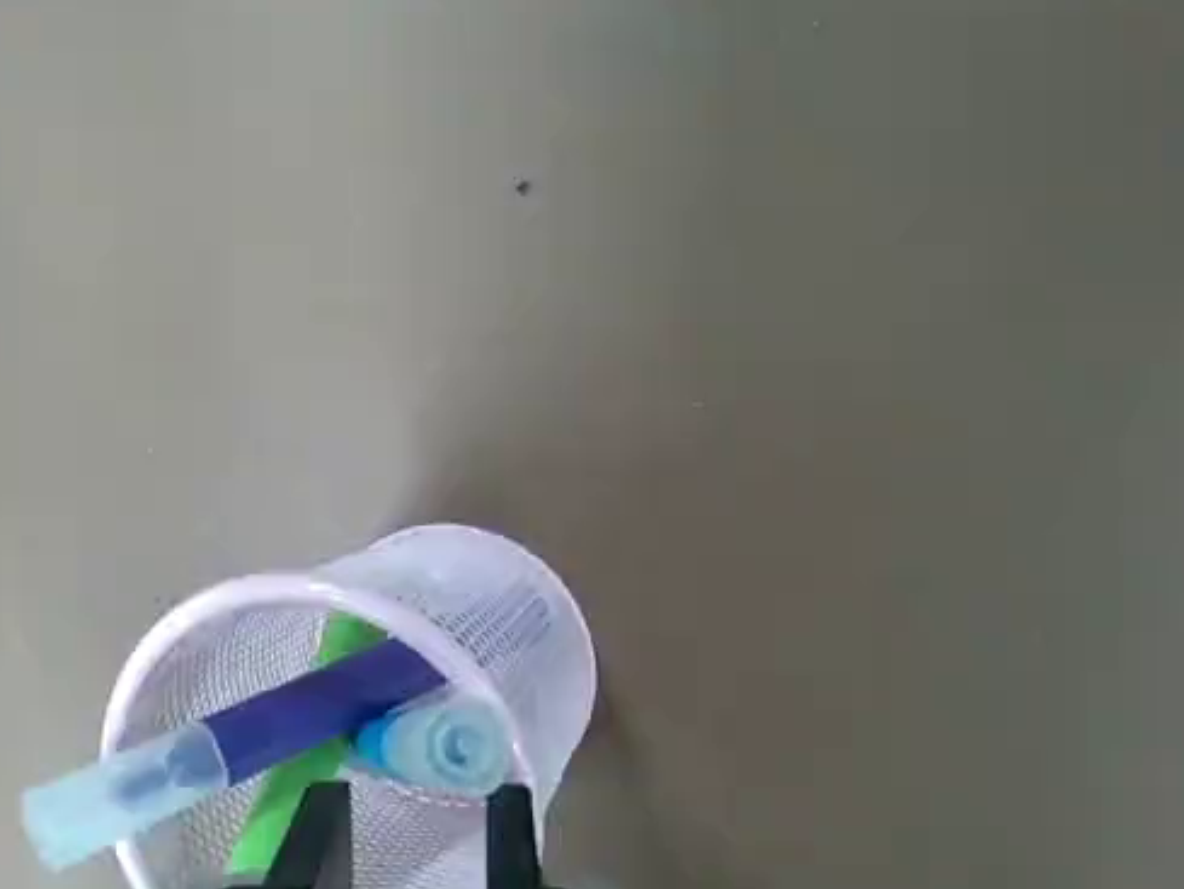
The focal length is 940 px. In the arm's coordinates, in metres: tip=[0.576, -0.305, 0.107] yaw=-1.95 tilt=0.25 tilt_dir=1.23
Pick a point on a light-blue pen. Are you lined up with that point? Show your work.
Light-blue pen: at (444, 747)
Where the gripper would land: (462, 774)
Offset right in the picture ≈ -0.005 m
Offset up in the picture ≈ 0.002 m
Picture right, in the arm's axes = (cos(yaw), sin(yaw)) = (cos(-1.95), sin(-1.95)) = (-0.370, -0.929)
Picture up, in the arm's axes = (-sin(yaw), cos(yaw)) = (0.929, -0.370)
Move = offset right · picture right + offset up · picture up = -0.005 · (-0.370, -0.929) + 0.002 · (0.929, -0.370) = (0.004, 0.004) m
Target = tip + move = (0.576, -0.305) + (0.004, 0.004) = (0.580, -0.301) m
Length of the move = √(0.004² + 0.004²) = 0.006 m
Lined up (within 0.02 m)? 0.006 < 0.02, so yes
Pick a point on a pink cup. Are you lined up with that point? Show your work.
Pink cup: at (512, 597)
Where the gripper would land: (462, 774)
Offset right in the picture ≈ -0.001 m
Offset up in the picture ≈ 0.026 m
Picture right, in the arm's axes = (cos(yaw), sin(yaw)) = (cos(-1.95), sin(-1.95)) = (-0.370, -0.929)
Picture up, in the arm's axes = (-sin(yaw), cos(yaw)) = (0.929, -0.370)
Move = offset right · picture right + offset up · picture up = -0.001 · (-0.370, -0.929) + 0.026 · (0.929, -0.370) = (0.025, -0.009) m
Target = tip + move = (0.576, -0.305) + (0.025, -0.009) = (0.601, -0.314) m
Length of the move = √(0.025² + (-0.009)²) = 0.027 m
Lined up (within 0.02 m)? 0.027 ≥ 0.02, so no
